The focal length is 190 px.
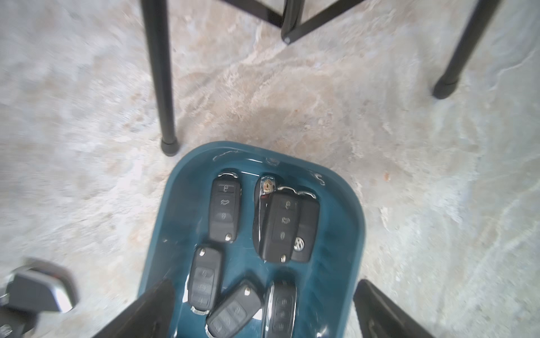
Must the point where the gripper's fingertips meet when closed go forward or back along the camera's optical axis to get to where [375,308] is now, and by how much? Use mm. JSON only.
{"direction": "back", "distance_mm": 19}

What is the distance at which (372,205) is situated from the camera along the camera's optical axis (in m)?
0.217

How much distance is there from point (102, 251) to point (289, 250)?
0.226m

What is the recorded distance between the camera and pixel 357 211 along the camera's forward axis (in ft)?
0.495

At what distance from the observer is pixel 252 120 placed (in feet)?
0.748

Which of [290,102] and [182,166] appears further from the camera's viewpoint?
[290,102]

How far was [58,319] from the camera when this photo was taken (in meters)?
0.228

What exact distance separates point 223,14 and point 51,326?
41.3cm

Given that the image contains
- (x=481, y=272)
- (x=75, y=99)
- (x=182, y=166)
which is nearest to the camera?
(x=182, y=166)

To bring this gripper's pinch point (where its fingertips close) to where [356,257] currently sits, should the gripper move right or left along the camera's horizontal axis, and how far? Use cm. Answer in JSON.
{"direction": "right", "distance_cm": 7.3}

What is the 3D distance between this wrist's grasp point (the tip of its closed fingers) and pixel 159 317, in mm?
48

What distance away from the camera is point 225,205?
8.03 inches

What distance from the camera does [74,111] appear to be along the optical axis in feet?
0.782

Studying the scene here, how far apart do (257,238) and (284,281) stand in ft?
0.177

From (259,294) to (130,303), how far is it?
158mm

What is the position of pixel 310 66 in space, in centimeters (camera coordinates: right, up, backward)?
(5.7, 12.3, -22.7)

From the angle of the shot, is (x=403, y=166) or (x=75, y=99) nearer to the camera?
(x=403, y=166)

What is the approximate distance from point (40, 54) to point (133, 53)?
0.122m

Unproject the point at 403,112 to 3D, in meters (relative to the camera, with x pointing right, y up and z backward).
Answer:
(0.163, 0.069, -0.219)

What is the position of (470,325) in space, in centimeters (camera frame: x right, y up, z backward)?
(23.0, -15.2, -20.8)

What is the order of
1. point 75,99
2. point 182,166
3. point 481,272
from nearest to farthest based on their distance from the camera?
point 182,166 → point 481,272 → point 75,99

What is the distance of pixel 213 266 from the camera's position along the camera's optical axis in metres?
0.204

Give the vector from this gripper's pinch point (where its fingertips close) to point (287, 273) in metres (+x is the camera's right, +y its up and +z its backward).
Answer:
(0.027, -0.052, -0.121)

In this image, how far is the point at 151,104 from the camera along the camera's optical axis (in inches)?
9.24

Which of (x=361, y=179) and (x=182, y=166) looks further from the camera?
(x=361, y=179)

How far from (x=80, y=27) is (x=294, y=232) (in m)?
0.354

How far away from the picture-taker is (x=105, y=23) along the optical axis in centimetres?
24.1
